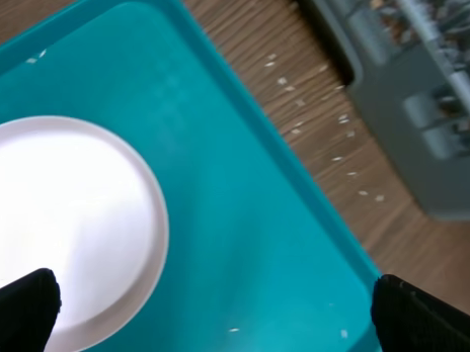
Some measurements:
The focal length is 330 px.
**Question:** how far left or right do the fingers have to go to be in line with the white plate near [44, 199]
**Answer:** Left: 14.3 cm

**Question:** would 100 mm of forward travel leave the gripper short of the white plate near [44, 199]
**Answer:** Yes

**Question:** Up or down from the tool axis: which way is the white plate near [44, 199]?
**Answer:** Down

